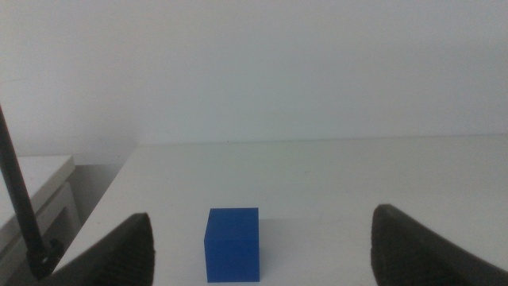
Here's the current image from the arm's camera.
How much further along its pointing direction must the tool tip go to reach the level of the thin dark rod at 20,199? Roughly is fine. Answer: 10 in
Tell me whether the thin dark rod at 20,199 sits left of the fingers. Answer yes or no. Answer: yes
